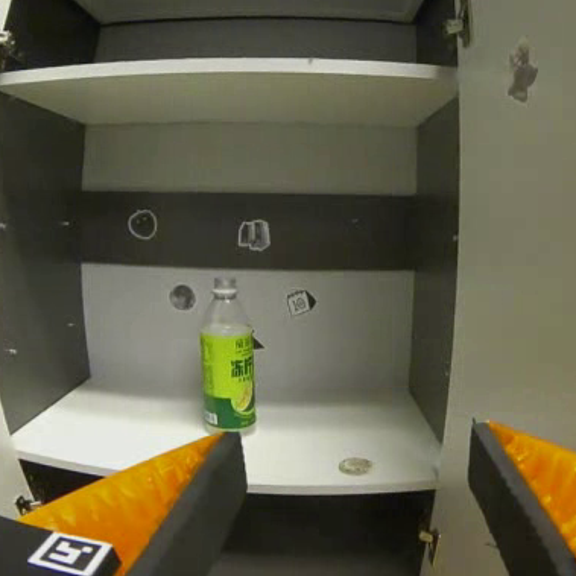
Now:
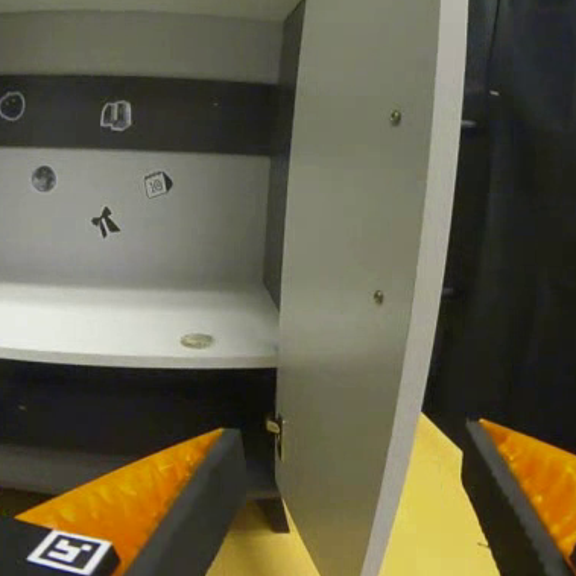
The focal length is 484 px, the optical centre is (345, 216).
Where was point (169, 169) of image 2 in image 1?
[311, 287]
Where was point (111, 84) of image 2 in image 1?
[245, 201]
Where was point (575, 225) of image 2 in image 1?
out of view
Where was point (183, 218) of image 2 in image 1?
[329, 336]
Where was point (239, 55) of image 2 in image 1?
[376, 167]
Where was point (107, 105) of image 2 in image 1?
[243, 224]
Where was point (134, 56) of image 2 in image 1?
[268, 171]
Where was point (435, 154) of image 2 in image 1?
out of view
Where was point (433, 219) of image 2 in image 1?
out of view
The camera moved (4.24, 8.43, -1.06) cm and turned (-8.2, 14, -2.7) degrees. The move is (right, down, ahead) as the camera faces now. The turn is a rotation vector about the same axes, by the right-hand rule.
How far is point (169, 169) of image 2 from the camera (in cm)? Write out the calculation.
In image 1: (311, 287)
Lens distortion: too large to triangulate
Estimated depth ~ 63.5 cm
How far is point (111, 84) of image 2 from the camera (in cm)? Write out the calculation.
In image 1: (245, 201)
Lens distortion: too large to triangulate
Estimated depth ~ 58.8 cm
